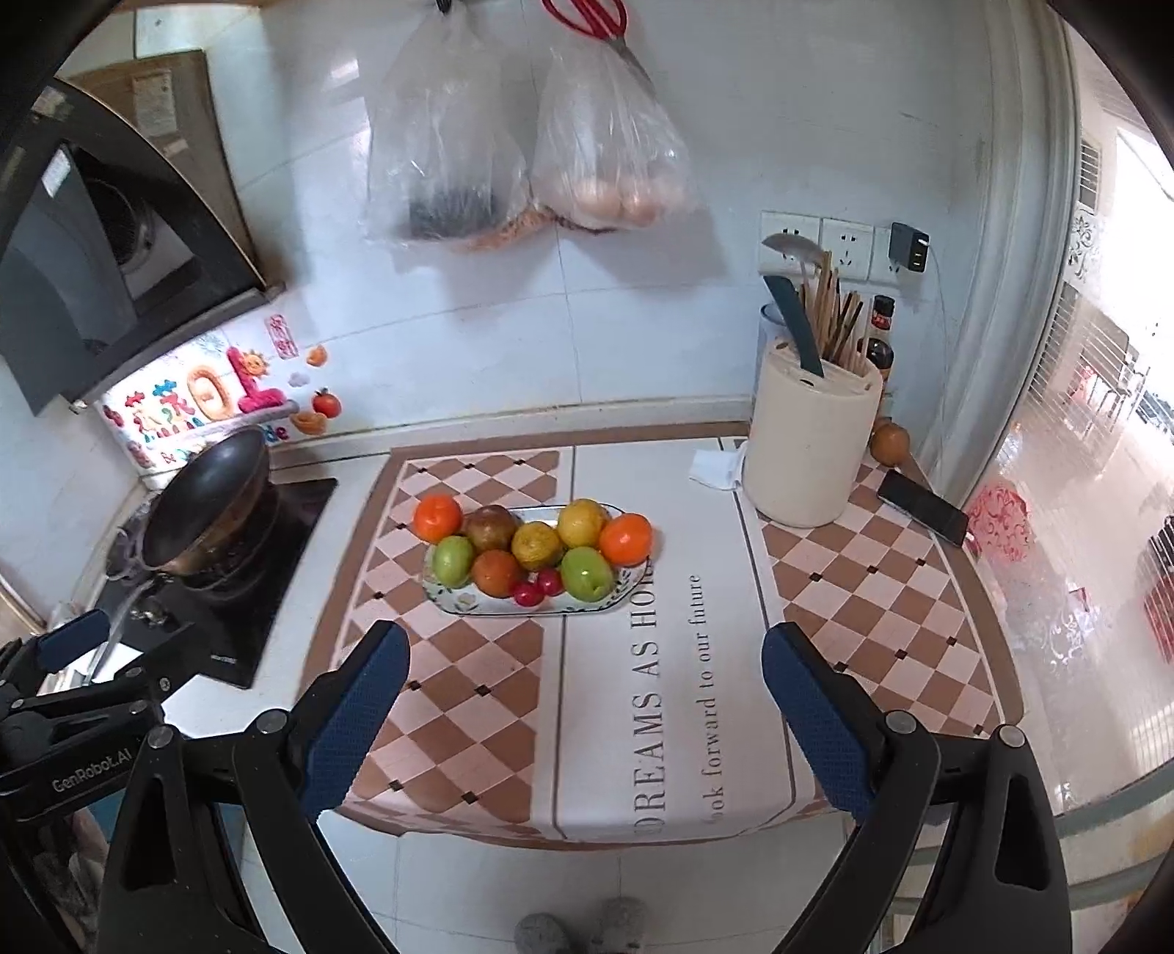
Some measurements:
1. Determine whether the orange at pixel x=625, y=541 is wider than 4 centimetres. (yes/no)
yes
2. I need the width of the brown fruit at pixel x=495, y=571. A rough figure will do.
The estimated width of the brown fruit at pixel x=495, y=571 is 5 centimetres.
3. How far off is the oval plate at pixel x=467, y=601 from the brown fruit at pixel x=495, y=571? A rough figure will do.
The straight-line distance between the brown fruit at pixel x=495, y=571 and the oval plate at pixel x=467, y=601 is 7 centimetres.
